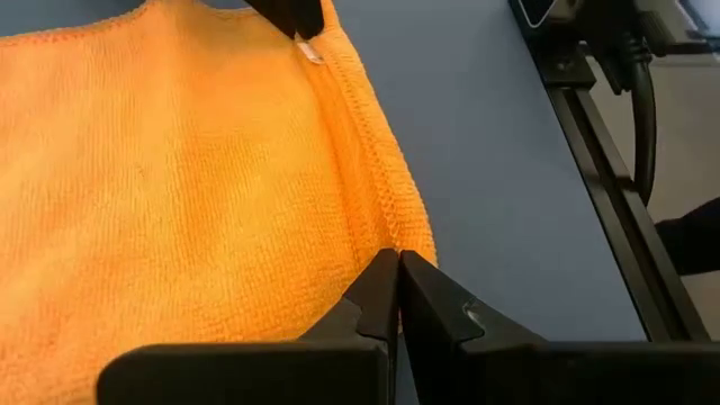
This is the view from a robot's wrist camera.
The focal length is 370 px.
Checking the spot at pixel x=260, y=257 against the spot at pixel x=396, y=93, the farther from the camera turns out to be the spot at pixel x=396, y=93.
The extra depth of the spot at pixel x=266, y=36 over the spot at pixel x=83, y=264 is 0.054 m.
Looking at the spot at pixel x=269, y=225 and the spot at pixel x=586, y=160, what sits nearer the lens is the spot at pixel x=269, y=225.
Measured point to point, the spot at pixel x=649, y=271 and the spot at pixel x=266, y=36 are 0.179 m apart.
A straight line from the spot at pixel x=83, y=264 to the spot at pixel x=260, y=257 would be 0.054 m long.
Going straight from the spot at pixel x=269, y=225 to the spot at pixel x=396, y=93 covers 0.080 m.
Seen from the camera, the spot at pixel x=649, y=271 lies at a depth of 0.124 m.
